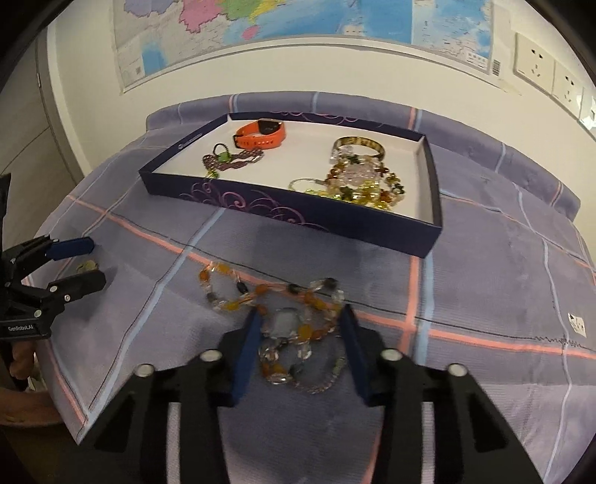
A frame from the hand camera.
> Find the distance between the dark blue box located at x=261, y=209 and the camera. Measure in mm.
173 millimeters
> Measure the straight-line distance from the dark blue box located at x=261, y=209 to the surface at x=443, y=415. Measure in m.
0.171 meters
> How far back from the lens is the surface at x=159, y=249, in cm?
16.4 centimeters
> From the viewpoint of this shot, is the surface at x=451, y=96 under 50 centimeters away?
Yep
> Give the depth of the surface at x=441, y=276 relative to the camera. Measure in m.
0.137 meters
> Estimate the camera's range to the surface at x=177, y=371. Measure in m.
0.069 meters
